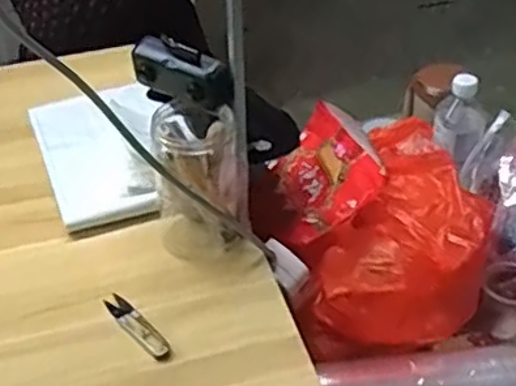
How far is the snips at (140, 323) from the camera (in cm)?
69.9
